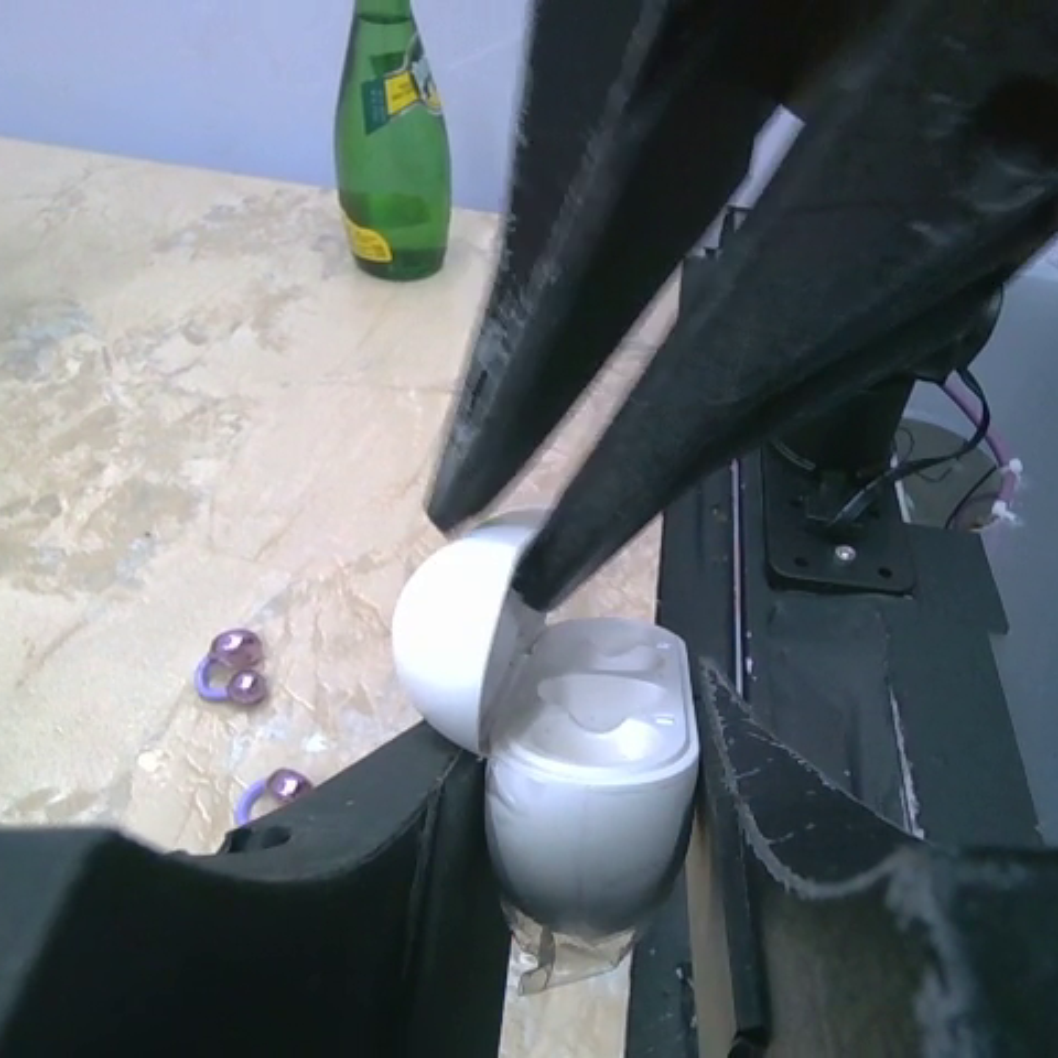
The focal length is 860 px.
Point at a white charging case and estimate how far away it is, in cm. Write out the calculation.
Position in the image: (574, 706)
Endpoints: (476, 526), (658, 901)
Size in the image = √((658 − 476)² + (901 − 526)²) = 417 px
Real size ≈ 5.6 cm
Distance from the camera = focal length × real size / size in the image = 860 × 5.6 / 417 = 11.5 cm
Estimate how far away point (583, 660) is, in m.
0.126
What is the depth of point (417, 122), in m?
0.486
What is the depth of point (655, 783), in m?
0.109
